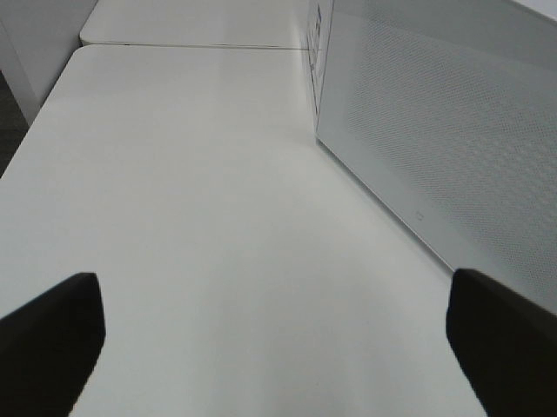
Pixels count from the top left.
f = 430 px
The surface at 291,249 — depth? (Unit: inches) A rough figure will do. Approximately 15 in.
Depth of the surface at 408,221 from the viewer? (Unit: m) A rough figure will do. Approximately 0.40 m.
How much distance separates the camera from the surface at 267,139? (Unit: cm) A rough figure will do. Approximately 48 cm.
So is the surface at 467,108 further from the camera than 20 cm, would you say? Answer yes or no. Yes.
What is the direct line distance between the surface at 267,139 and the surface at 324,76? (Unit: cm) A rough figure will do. Approximately 10 cm.
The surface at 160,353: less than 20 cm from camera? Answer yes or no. No.
